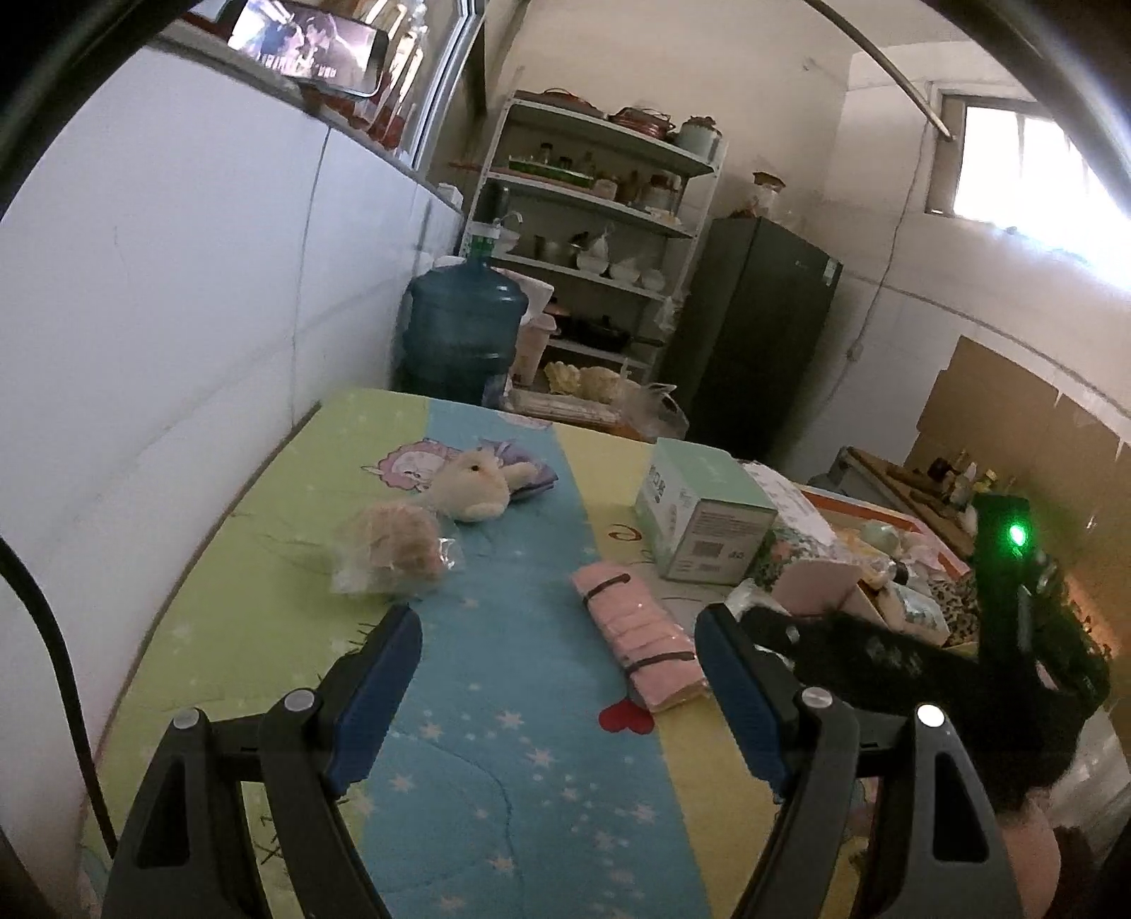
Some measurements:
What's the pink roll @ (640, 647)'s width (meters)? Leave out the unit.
0.04
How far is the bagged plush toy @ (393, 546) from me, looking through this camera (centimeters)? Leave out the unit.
19
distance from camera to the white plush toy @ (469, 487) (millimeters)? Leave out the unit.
262
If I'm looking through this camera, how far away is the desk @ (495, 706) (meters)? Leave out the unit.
0.17
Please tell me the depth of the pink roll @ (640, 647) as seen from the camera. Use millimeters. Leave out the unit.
205
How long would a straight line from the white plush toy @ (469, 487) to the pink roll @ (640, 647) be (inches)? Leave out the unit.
5
